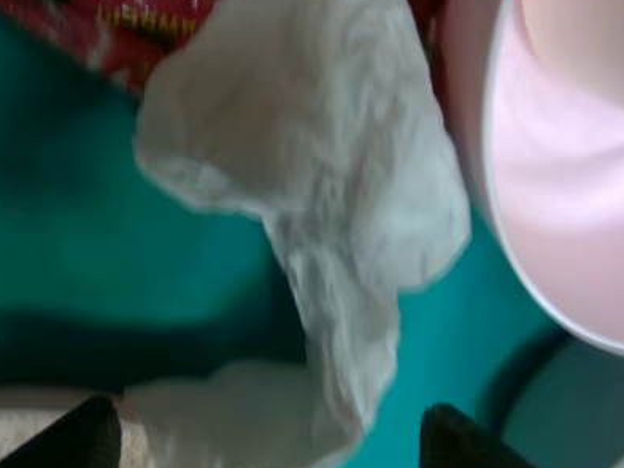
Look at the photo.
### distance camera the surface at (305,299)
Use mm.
110 millimeters

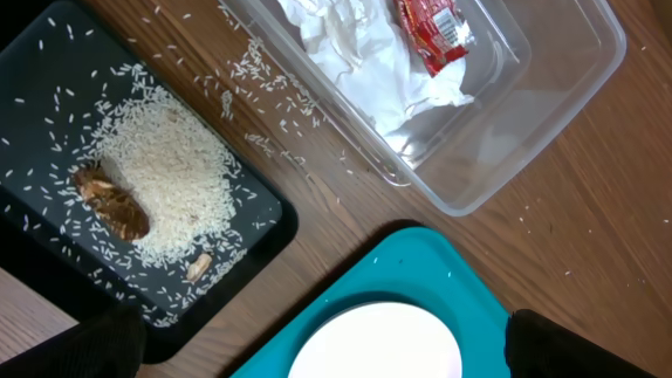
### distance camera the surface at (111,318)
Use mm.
80 millimeters

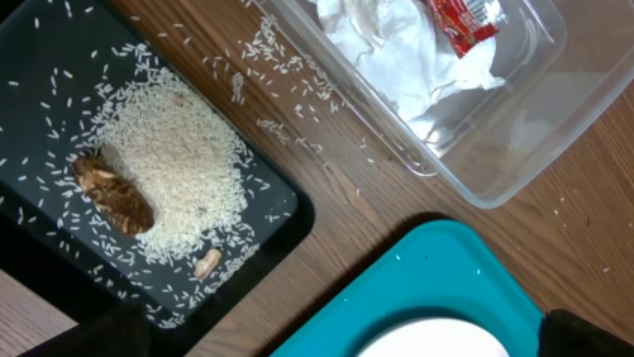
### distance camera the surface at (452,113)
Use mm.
351 millimeters

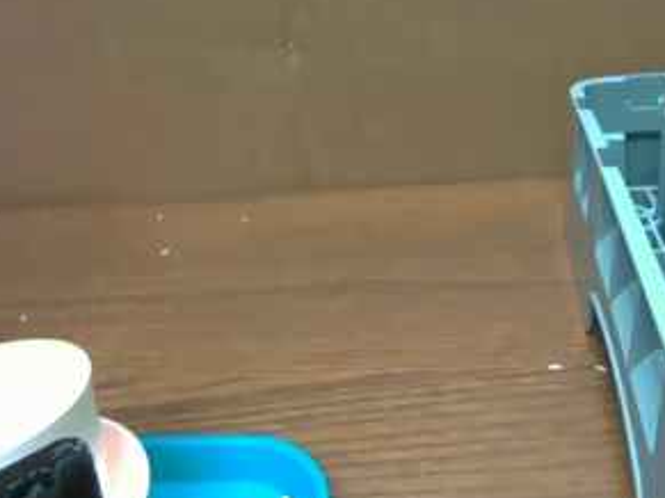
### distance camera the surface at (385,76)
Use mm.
604 millimeters

